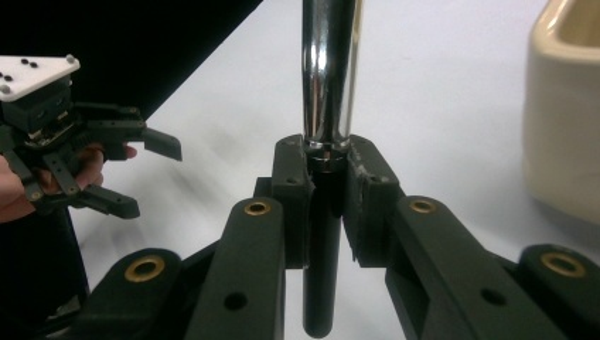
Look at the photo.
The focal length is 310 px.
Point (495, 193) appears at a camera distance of 19 cm.
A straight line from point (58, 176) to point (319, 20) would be 26 cm long.
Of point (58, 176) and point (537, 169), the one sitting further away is point (58, 176).
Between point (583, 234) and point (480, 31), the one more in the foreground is point (583, 234).
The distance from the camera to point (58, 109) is 26 cm.
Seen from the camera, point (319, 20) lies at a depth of 8 cm.
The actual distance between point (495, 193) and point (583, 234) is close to 4 cm.
